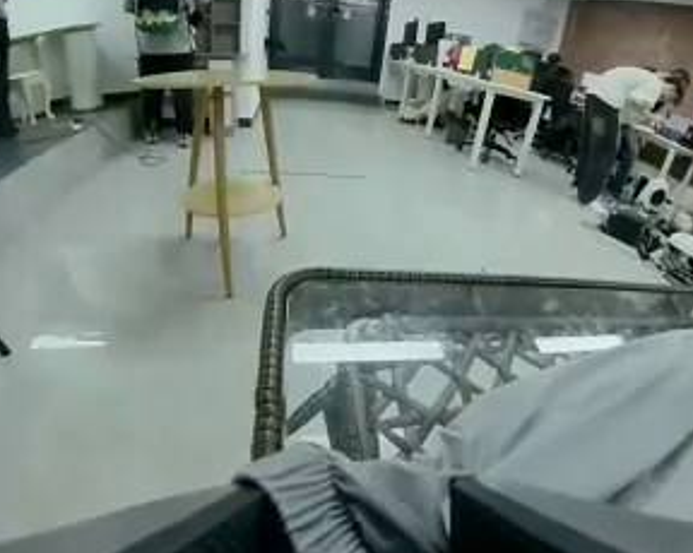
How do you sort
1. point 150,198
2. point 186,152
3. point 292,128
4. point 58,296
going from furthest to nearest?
point 292,128
point 186,152
point 150,198
point 58,296

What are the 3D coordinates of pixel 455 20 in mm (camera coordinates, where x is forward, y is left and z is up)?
(4277, -1431, 3458)

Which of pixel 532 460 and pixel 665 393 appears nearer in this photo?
pixel 532 460

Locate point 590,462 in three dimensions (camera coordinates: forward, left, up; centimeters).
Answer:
(15.7, -13.1, -9.8)

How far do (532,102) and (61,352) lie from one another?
3.90 meters

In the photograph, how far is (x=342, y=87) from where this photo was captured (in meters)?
4.90

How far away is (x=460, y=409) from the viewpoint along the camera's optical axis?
0.21m

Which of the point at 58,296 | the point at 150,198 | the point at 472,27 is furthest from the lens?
the point at 472,27

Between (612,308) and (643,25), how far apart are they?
588.9cm

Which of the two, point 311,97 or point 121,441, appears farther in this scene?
point 311,97

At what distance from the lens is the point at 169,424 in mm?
840

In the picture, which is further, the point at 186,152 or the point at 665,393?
the point at 186,152

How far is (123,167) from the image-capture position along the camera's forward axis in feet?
7.64

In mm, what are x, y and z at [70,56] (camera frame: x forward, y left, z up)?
(2427, 2300, 1897)

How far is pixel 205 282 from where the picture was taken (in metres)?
1.35

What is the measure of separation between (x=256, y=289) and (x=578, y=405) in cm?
124.6

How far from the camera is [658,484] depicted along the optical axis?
0.485 ft

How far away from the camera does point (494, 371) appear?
0.791 ft

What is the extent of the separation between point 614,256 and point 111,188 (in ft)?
10.48

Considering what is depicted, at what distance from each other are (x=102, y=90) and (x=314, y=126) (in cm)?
210.1

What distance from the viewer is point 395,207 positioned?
2132 mm

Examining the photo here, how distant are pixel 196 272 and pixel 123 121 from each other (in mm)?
2207

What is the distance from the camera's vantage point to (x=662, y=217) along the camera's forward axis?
8.269ft
